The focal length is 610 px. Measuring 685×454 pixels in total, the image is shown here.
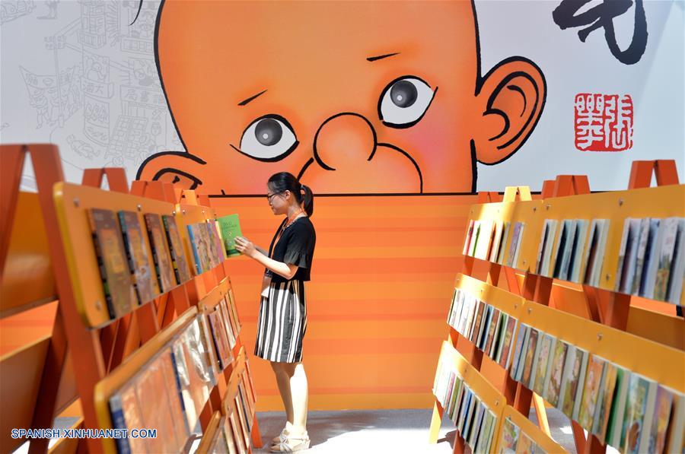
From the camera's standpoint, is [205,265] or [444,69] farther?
[444,69]

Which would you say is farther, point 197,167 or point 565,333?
point 197,167

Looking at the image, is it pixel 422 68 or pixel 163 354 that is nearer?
pixel 163 354

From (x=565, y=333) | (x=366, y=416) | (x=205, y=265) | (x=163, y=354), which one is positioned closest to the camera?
(x=163, y=354)

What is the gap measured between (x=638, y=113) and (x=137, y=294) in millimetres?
3756

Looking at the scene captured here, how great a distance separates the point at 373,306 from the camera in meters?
4.16

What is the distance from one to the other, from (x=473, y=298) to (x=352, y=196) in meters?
1.35

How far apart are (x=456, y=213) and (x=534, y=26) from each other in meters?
1.36

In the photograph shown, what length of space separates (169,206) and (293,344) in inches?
62.3

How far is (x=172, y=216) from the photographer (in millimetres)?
2006

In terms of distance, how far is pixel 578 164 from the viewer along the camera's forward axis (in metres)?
4.12

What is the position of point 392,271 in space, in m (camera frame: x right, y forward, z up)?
(0.34, 4.15, -0.31)

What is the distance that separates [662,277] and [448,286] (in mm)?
2755

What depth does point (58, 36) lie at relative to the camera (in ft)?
13.1

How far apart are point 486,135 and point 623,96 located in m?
0.96

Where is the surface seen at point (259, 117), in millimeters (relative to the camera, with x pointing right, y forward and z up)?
(-556, 4090, 737)

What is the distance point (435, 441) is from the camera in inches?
140

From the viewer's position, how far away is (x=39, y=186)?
126cm

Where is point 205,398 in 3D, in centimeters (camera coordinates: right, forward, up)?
(-45, 198, -56)

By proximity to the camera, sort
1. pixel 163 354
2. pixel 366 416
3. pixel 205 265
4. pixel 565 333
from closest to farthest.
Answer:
pixel 163 354 < pixel 565 333 < pixel 205 265 < pixel 366 416

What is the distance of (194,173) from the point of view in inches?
161

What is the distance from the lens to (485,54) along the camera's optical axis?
4098 millimetres

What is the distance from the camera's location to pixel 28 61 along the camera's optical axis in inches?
157
